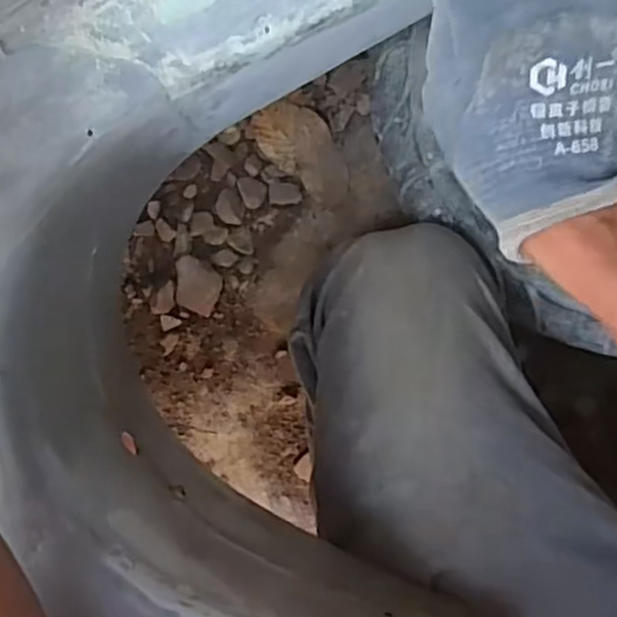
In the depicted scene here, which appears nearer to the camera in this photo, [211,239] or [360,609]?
[360,609]

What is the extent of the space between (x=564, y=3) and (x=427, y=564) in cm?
34.2

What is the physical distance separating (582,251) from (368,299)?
23.3cm

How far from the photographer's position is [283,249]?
0.731m

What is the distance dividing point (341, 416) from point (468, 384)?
0.093 metres

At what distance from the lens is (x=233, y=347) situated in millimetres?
746

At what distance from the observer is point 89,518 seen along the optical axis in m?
0.374

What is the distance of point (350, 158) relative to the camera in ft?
2.362

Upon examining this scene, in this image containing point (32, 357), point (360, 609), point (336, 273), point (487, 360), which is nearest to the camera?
point (32, 357)

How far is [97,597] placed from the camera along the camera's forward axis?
36.1 centimetres

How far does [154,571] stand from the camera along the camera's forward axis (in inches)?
15.01

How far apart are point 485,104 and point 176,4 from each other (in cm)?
16.4

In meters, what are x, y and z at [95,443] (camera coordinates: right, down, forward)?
(-0.127, 0.079, 0.420)

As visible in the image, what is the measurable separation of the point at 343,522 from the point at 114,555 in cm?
19.6

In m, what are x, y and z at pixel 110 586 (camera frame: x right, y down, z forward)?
(-0.101, 0.138, 0.362)

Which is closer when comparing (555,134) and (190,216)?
(555,134)

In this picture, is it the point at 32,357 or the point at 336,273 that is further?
the point at 336,273

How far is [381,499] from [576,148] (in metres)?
0.275

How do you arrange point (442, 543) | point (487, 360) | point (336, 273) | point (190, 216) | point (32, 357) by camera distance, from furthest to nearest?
point (190, 216), point (336, 273), point (487, 360), point (442, 543), point (32, 357)

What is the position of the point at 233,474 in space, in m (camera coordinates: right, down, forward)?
(-0.081, 0.168, 0.754)

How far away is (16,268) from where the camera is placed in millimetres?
370

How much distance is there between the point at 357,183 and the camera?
2.377ft

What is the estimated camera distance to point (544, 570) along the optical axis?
1.636 feet
